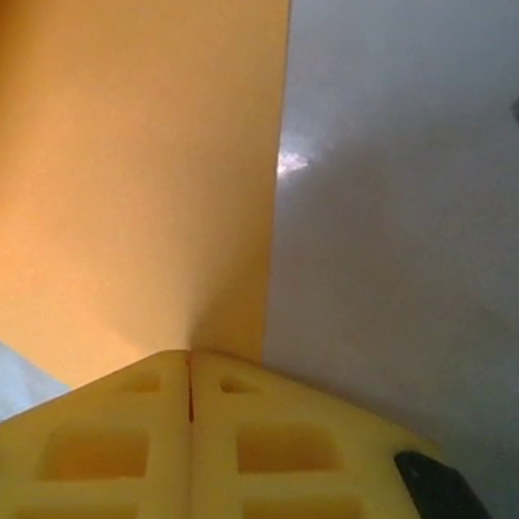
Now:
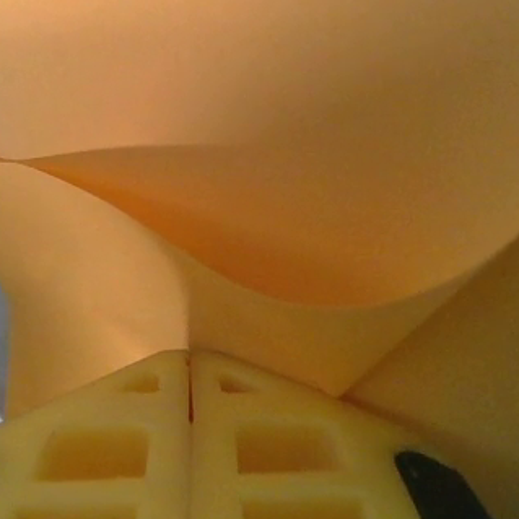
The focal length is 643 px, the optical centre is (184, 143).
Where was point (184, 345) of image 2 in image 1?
moved
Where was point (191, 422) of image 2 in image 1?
on the gripper
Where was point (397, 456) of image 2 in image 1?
on the gripper
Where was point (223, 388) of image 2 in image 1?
on the gripper
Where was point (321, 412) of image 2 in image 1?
on the gripper
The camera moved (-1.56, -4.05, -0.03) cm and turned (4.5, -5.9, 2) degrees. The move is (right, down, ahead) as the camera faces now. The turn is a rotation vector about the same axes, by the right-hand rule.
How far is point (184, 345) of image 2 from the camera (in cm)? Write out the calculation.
In image 1: it moved, so can't triangulate
Estimated depth: about 9.2 cm
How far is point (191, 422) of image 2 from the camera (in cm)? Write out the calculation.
In image 1: it moves with the camera, so can't triangulate
Estimated depth: about 7.0 cm
